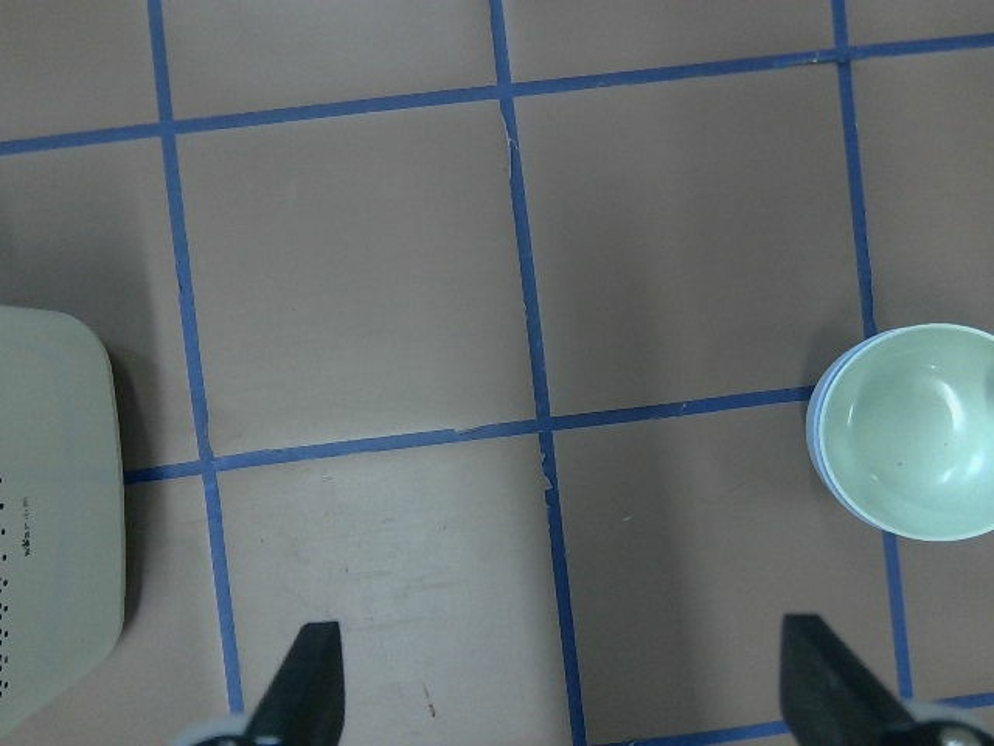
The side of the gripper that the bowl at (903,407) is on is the right.
